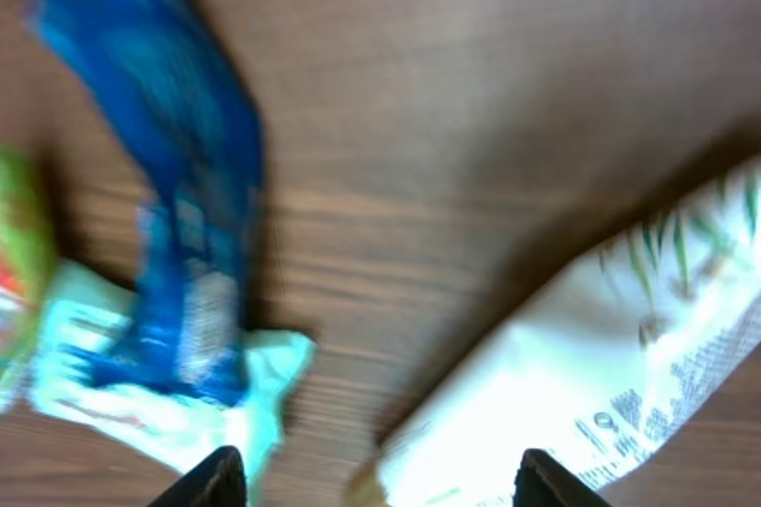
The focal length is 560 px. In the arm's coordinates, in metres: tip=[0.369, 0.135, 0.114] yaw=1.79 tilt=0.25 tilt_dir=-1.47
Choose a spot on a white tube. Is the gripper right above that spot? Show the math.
White tube: pixel (600, 365)
Going straight down, the gripper lands at: (460, 241)
Error right in the picture ~ 0.047 m
Error up in the picture ~ -0.017 m
Picture right, in the arm's axes = (cos(yaw), sin(yaw)) = (cos(1.79), sin(1.79)) = (-0.217, 0.976)
Picture up, in the arm's axes = (-sin(yaw), cos(yaw)) = (-0.976, -0.217)
Move = error right * picture right + error up * picture up = 0.047 * (-0.217, 0.976) + (-0.017) * (-0.976, -0.217) = (0.006, 0.050) m
New position = tip + move = (0.369, 0.135) + (0.006, 0.050) = (0.375, 0.185) m
Length of the move = sqrt(0.006**2 + 0.050**2) = 0.050 m
Lined up (within 0.02 m)? 0.050 >= 0.02, so no
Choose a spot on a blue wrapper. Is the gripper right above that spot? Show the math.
Blue wrapper: pixel (115, 19)
Going straight down, the gripper lands at: (460, 241)
Error right in the picture ~ -0.108 m
Error up in the picture ~ 0.075 m
Picture right, in the arm's axes = (cos(yaw), sin(yaw)) = (cos(1.79), sin(1.79)) = (-0.217, 0.976)
Picture up, in the arm's axes = (-sin(yaw), cos(yaw)) = (-0.976, -0.217)
Move = error right * picture right + error up * picture up = -0.108 * (-0.217, 0.976) + 0.075 * (-0.976, -0.217) = (-0.050, -0.122) m
New position = tip + move = (0.369, 0.135) + (-0.050, -0.122) = (0.319, 0.013) m
Length of the move = sqrt((-0.050)**2 + (-0.122)**2) = 0.132 m
Lined up (within 0.02 m)? 0.132 >= 0.02, so no
